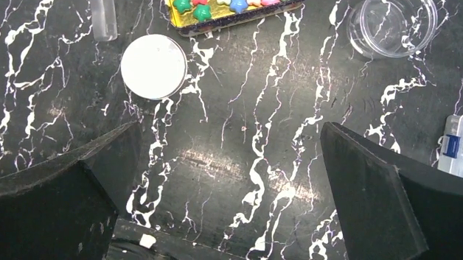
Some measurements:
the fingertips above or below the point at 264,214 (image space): above
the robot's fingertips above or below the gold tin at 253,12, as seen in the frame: below
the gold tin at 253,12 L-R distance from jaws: right 0.027 m
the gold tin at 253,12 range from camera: 0.373 m
